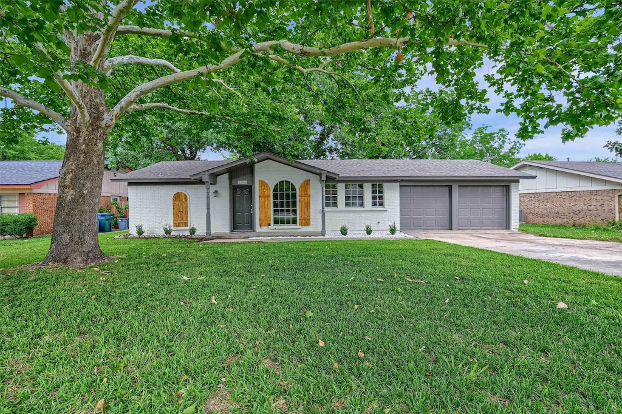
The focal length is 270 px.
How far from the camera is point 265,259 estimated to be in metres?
6.34

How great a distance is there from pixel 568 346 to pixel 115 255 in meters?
8.30

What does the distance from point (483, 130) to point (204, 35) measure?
109 feet

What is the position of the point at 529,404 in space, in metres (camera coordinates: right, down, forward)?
(1.50, 1.36, 1.83)

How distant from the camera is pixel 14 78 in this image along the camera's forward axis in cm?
537

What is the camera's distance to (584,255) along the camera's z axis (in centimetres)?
664

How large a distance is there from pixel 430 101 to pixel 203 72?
544cm

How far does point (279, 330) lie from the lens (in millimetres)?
2859

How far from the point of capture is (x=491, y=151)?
101 ft

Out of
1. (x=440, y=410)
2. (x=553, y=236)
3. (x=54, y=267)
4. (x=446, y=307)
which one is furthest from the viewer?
(x=553, y=236)

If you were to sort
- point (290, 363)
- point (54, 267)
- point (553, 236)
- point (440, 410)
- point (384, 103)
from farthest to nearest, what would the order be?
point (553, 236), point (384, 103), point (54, 267), point (290, 363), point (440, 410)

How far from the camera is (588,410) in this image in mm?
1761

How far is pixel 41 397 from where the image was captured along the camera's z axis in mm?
1895

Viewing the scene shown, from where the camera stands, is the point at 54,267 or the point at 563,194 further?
the point at 563,194

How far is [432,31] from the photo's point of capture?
430cm

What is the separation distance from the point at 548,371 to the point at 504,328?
2.30ft

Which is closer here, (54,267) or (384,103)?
(54,267)

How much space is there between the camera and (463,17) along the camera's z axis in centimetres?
394

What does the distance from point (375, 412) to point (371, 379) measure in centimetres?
32

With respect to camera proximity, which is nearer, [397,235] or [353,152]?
[397,235]

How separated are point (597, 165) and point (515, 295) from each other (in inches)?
730

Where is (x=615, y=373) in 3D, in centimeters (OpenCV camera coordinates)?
(245, 134, 215)

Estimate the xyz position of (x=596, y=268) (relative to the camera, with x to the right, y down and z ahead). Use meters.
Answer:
(5.65, 1.22, 5.29)
